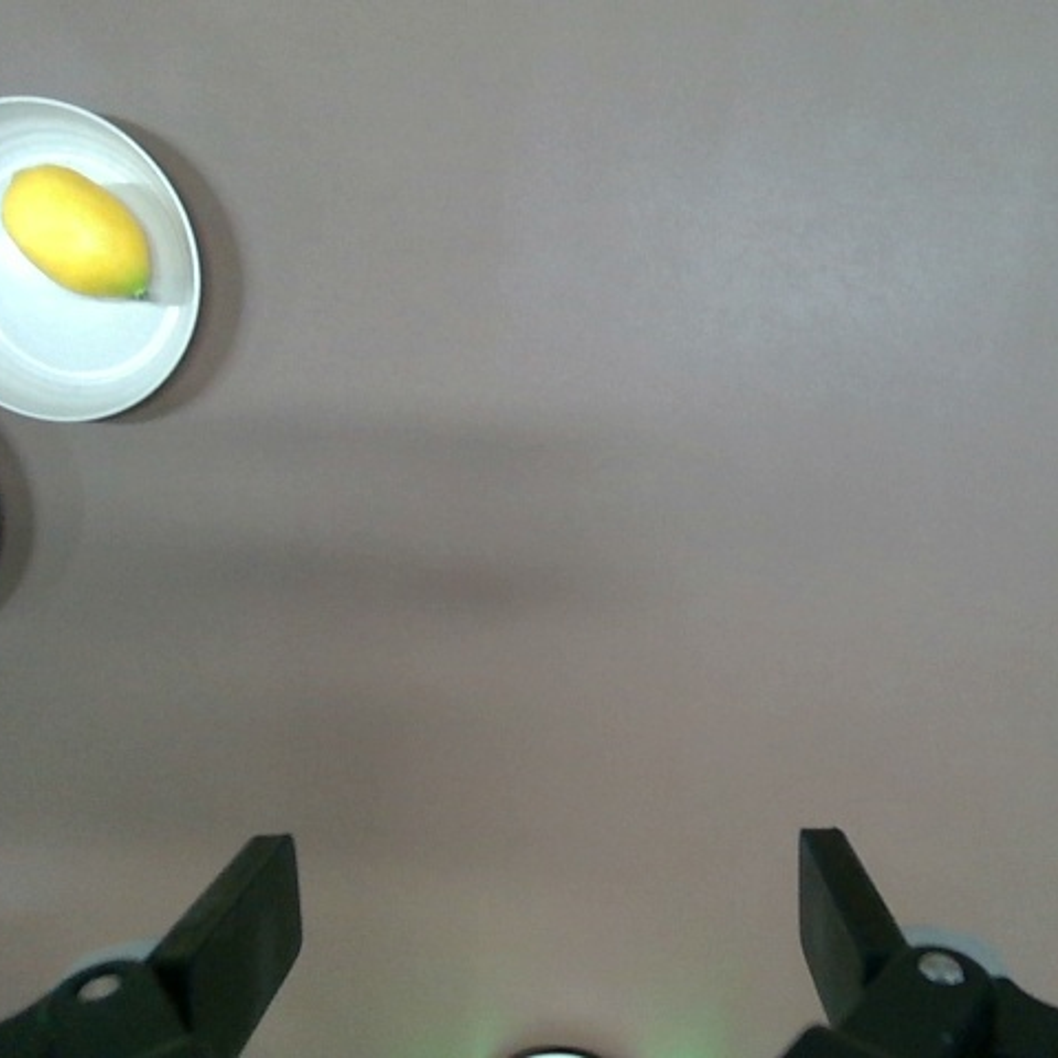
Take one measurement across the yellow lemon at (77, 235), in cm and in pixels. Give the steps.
Actual size ~ 6.2 cm
Edges: (47, 276), (109, 194)
Apparent size = sqrt((109 - 47)**2 + (276 - 194)**2) = 103 px
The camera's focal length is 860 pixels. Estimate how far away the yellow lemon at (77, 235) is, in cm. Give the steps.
Depth = focal length * actual size / apparent size = 860 * 6.2 / 103 = 51.8 cm
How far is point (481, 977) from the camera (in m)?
0.681
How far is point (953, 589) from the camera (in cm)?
59.1
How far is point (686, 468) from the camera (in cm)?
57.9
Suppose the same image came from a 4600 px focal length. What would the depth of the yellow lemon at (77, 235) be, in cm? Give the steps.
Depth = focal length * actual size / apparent size = 4600 * 6.2 / 103 = 276.9 cm
